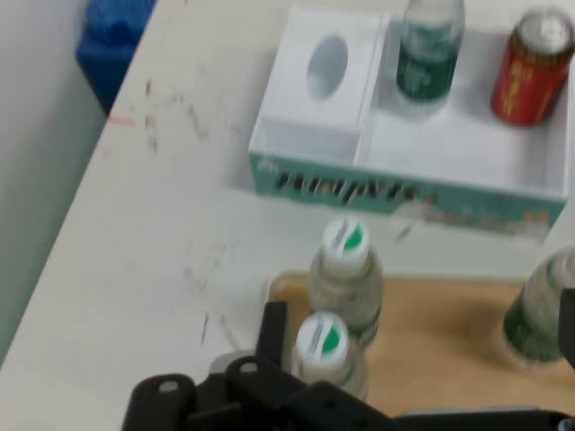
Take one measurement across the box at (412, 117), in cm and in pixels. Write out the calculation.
Actual span ≈ 29.7 cm
Edges: (265, 96), (567, 141)
Span in pixels = sqrt((567 - 265)^2 + (141 - 96)^2) = 305 px
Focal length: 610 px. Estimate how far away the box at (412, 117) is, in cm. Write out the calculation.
Depth = focal length * actual span / span in pixels = 610 * 29.7 / 305 = 59.4 cm
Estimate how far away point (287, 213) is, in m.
0.638
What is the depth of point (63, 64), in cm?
84.0
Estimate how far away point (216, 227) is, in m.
0.633
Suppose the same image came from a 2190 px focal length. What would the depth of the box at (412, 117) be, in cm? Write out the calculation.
Depth = focal length * actual span / span in pixels = 2190 * 29.7 / 305 = 213.3 cm
